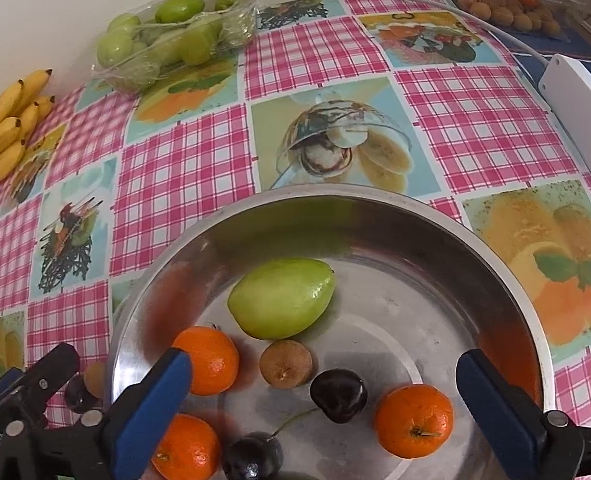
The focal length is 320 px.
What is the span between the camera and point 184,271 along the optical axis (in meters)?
0.173

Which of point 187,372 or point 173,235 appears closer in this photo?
point 187,372

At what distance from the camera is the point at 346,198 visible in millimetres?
163

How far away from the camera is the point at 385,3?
0.292 meters

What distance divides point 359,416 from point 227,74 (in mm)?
297

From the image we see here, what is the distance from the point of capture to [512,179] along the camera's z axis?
0.180 m

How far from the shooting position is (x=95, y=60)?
259mm

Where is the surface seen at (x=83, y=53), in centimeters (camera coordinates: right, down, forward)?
(-31.1, -27.1, 32.6)

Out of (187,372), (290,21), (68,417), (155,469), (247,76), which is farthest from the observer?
(290,21)

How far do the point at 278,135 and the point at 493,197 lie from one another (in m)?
0.157

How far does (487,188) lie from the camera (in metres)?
0.182

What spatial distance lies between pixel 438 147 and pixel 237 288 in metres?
0.163

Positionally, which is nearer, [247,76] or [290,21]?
[247,76]

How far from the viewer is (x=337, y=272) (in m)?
0.177

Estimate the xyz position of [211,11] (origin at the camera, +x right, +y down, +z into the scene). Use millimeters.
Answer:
(-105, -272, 299)

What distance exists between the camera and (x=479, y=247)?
13.7 centimetres

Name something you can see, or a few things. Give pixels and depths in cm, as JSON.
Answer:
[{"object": "bowl", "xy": [420, 213], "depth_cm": 15.0}, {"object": "small brown fruit", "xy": [287, 362], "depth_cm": 14.5}]

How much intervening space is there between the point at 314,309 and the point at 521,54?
0.324 m
